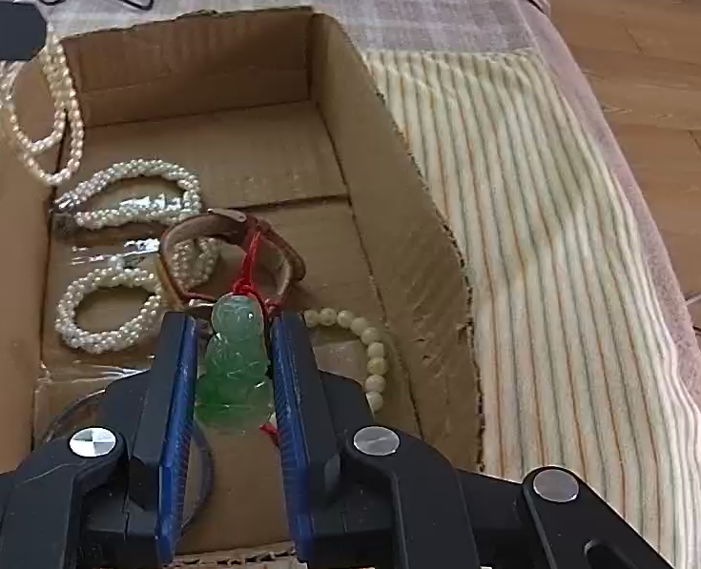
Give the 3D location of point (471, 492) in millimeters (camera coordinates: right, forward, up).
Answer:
(18, 78, -29)

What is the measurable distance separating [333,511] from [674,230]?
33.23 inches

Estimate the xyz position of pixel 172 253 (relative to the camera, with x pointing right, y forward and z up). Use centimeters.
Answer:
(-7.5, 24.1, 1.3)

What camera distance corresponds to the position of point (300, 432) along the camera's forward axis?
0.276ft

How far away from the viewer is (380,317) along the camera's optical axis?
0.258 metres

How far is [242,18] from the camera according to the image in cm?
28.7

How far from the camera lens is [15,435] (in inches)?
7.60

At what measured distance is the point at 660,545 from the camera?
0.212 metres

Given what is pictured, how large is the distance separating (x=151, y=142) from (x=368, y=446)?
270mm

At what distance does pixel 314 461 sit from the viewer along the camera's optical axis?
3.06 inches

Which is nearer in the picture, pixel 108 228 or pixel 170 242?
pixel 170 242

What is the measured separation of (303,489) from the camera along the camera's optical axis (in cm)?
7.6

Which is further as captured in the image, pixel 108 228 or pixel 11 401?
pixel 108 228

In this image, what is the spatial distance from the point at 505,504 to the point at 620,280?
24.1 centimetres

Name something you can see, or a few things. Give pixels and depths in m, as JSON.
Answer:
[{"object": "cardboard box", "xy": [422, 212], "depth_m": 0.226}]

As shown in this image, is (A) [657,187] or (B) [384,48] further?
(A) [657,187]

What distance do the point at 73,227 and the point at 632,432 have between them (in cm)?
28.1

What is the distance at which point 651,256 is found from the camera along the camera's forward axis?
0.309m
